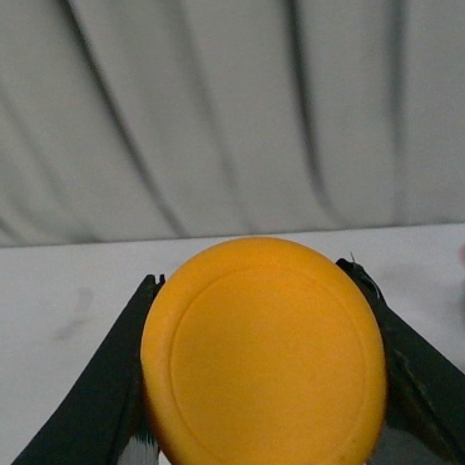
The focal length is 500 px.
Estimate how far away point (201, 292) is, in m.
0.075
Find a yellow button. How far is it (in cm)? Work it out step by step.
Location: (262, 349)
Edges: (142, 351), (382, 351)
Size in the image = 382 − 142 = 240 px
Actual size ≈ 3.5 cm
Depth = focal length × actual size ÷ size in the image = 500 × 3.5 ÷ 240 = 7.3 cm
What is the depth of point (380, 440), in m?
0.075
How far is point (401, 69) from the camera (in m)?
0.366
